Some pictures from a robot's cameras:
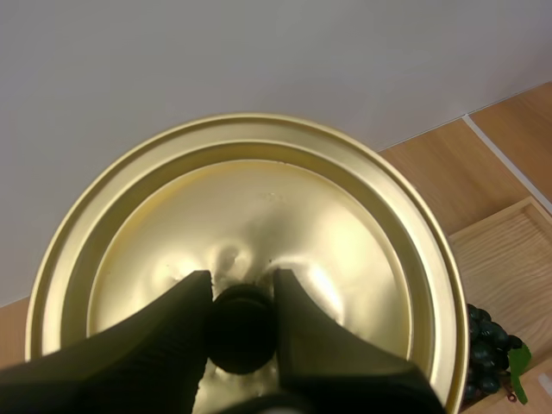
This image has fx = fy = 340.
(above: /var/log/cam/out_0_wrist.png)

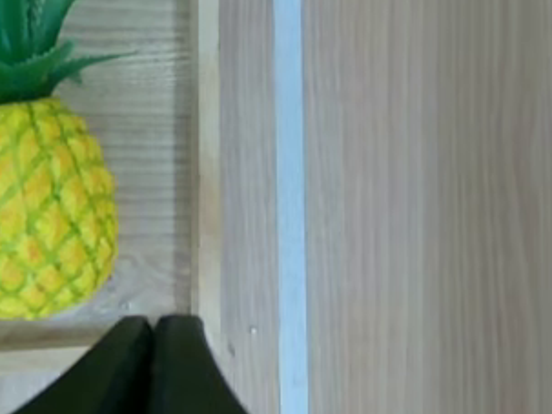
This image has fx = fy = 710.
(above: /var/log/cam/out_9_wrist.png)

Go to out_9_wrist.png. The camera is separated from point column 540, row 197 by 13.1 in.
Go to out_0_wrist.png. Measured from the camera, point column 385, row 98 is 14.9 in away.
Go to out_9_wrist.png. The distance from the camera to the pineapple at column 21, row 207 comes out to 7.7 in.
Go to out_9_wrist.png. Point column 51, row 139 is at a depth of 8.0 in.
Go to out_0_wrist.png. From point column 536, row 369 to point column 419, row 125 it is 12.6 in.
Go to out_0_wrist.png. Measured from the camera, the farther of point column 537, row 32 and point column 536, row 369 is point column 537, row 32.
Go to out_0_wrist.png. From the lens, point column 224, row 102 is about 10.6 in away.
